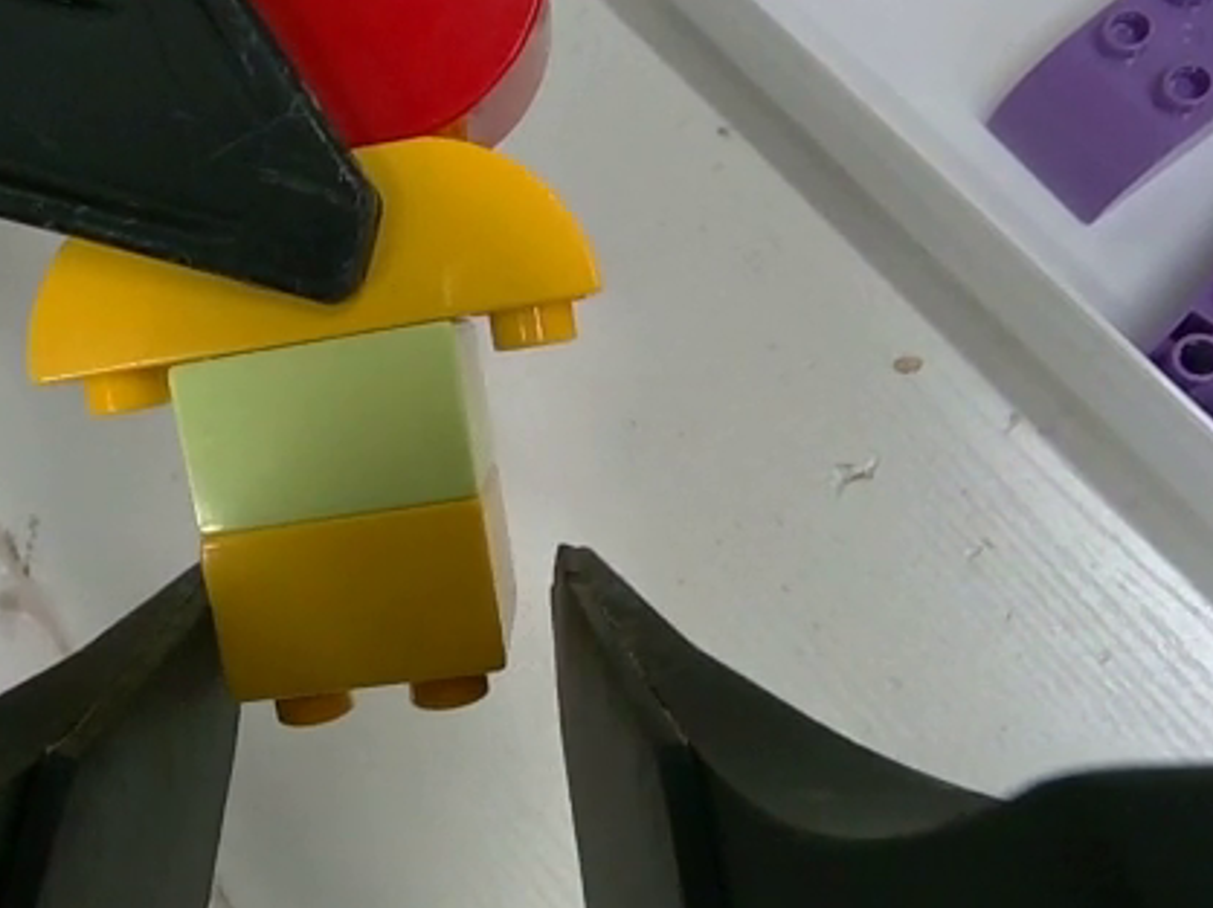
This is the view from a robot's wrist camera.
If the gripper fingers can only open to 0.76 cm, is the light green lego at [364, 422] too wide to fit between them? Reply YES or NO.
YES.
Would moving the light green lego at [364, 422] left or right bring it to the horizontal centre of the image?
Right.
